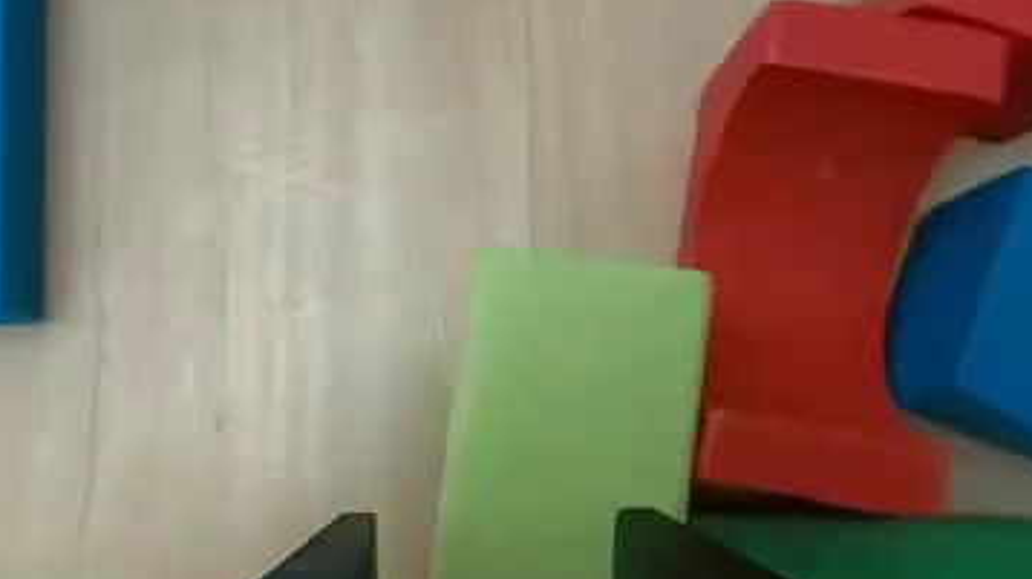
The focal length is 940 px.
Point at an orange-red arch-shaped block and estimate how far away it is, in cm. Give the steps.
Pixel: (851, 90)
Opposite edges: (796, 494), (865, 9)
Span in the image = √((865 − 796)² + (494 − 9)²) = 490 px
Actual span ≈ 6.1 cm
Depth = focal length × actual span ÷ span in the image = 940 × 6.1 ÷ 490 = 11.7 cm
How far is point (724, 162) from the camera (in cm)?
12.7
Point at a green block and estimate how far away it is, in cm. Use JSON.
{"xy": [577, 401], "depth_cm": 11.4}
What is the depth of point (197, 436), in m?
0.143
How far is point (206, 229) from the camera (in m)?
0.144
